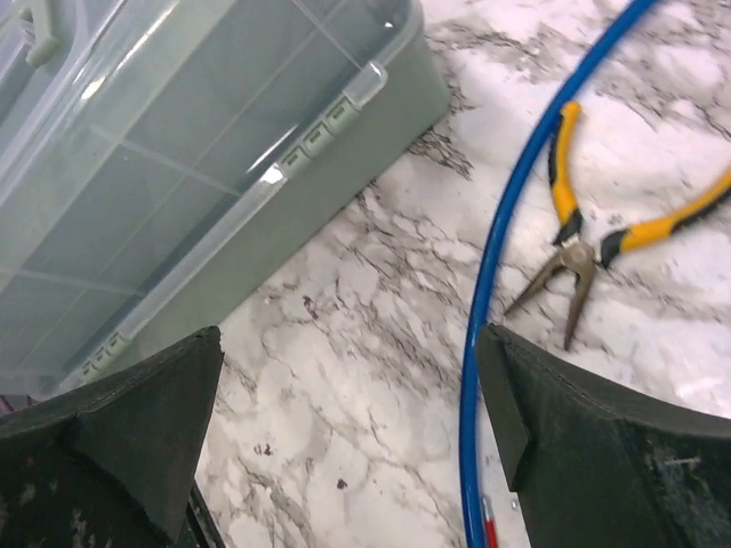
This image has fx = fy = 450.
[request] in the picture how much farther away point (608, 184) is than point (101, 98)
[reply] About 8.3 centimetres.
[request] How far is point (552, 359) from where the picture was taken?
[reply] About 10.5 centimetres.
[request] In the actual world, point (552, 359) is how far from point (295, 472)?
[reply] About 32.4 centimetres.
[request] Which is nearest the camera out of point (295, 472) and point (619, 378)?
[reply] Point (619, 378).
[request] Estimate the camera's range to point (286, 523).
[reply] About 37.2 centimetres.
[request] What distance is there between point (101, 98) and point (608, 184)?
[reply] About 29.3 centimetres.
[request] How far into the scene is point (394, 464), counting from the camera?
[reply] About 33.3 centimetres.
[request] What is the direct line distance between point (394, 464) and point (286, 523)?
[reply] About 11.8 centimetres.
